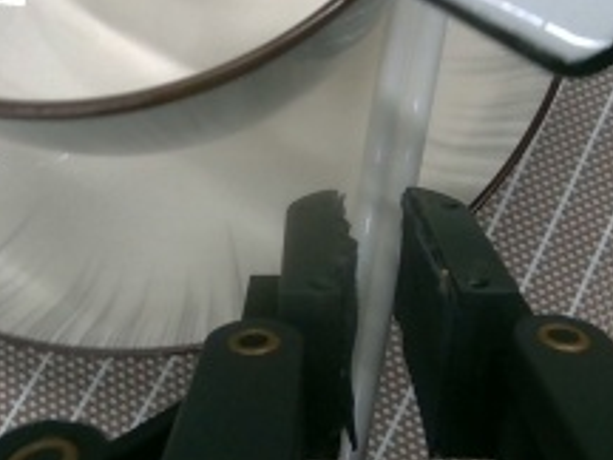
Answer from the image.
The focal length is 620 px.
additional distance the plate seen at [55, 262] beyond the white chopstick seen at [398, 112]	2 cm
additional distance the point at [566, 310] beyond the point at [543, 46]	8 cm
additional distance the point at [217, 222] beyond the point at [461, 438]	6 cm
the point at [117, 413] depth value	14 cm
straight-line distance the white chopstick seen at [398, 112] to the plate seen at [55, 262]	8 cm
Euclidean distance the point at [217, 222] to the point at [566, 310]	8 cm
